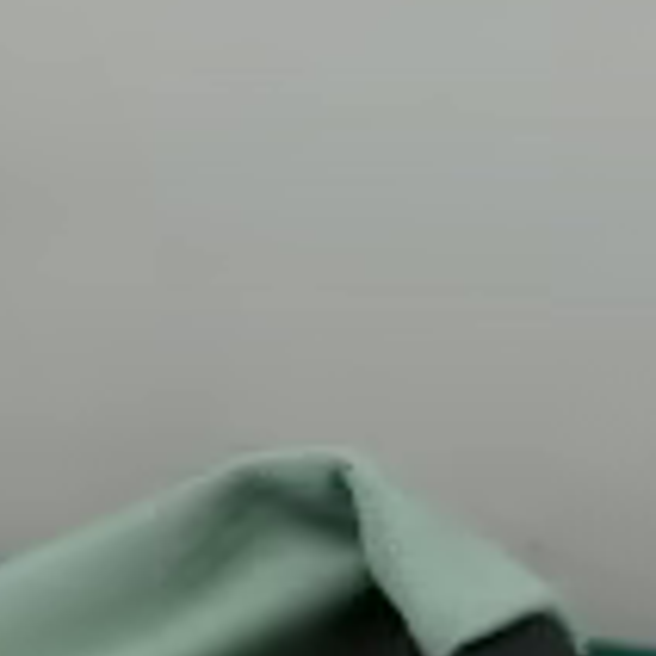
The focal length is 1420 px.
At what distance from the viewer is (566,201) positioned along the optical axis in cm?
57.5

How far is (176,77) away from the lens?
58.2cm

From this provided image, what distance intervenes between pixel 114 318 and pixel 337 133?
4.97 inches

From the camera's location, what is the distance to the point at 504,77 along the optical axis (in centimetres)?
56.6

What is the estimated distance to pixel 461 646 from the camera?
13.5cm

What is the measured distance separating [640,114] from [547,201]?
0.164 ft

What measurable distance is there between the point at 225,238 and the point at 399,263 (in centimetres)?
7.4

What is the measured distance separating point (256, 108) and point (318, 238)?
59 mm

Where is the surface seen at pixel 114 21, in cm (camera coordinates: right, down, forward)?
(-8.6, -12.4, 57.8)

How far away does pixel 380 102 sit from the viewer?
57.5cm

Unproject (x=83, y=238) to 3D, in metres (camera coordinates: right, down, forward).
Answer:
(-0.104, -0.038, 0.605)

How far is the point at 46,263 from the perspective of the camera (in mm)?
610

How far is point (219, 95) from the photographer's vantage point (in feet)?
1.909

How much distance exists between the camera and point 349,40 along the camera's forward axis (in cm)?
56.9

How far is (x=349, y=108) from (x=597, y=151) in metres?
0.101

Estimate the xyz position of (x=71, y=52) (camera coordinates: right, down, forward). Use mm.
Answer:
(-104, -112, 584)

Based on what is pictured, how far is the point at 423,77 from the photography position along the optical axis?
0.570 m

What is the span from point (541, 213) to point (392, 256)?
6.4 cm
